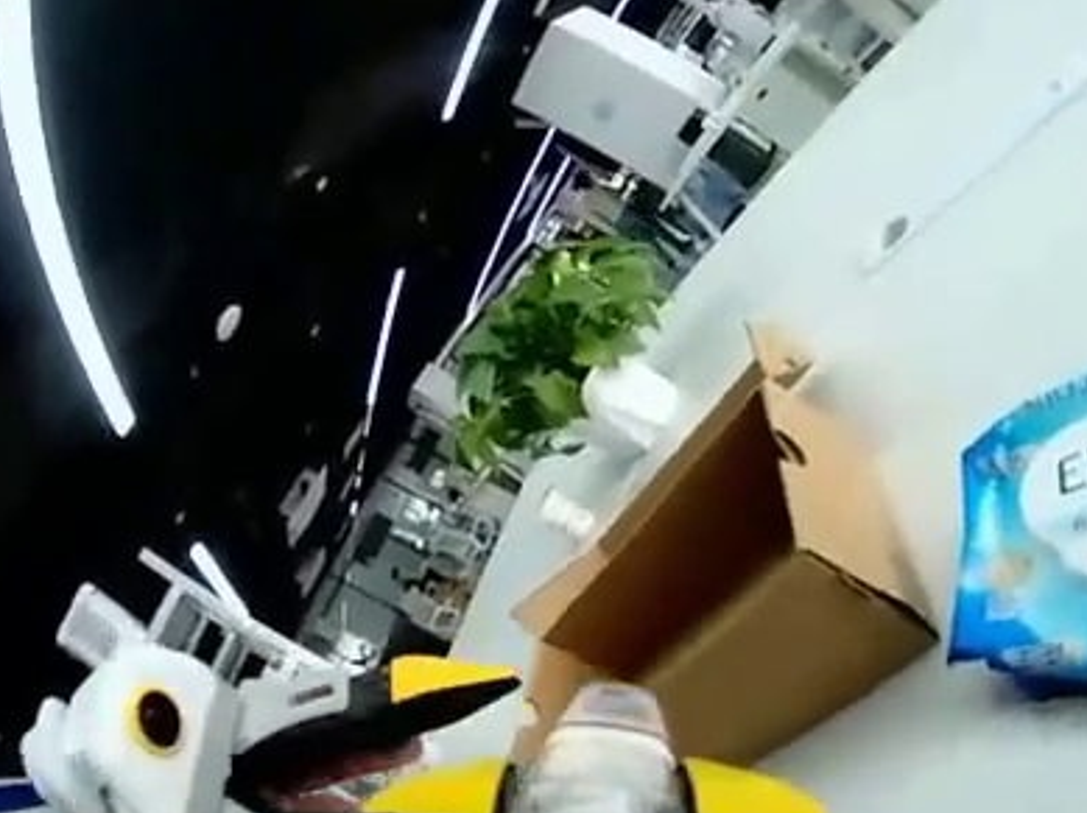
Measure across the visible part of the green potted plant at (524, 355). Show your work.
Actual size ≈ 23.4 cm
Opposite edges: (460, 366), (639, 337)
Apparent size = √((639 − 460)² + (366 − 337)²) = 181 px
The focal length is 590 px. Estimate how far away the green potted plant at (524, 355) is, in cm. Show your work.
Distance = focal length × actual size ÷ apparent size = 590 × 23.4 ÷ 181 = 76.3 cm
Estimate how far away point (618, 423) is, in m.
0.801
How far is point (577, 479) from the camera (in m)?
1.204
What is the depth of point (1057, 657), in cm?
13.2
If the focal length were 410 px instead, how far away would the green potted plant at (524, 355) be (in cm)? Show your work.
Distance = focal length × actual size ÷ apparent size = 410 × 23.4 ÷ 181 = 53.0 cm
